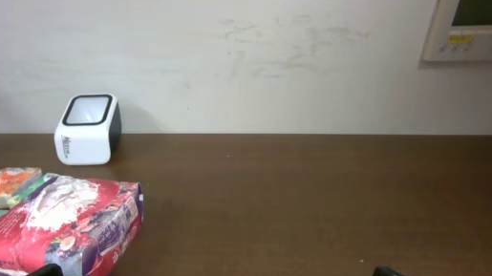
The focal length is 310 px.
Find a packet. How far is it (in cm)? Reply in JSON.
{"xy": [72, 224], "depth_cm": 29.6}
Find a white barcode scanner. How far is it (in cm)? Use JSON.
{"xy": [89, 129], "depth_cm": 50.2}
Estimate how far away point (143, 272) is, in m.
0.319
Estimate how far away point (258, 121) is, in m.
0.620
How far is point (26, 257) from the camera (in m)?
0.277
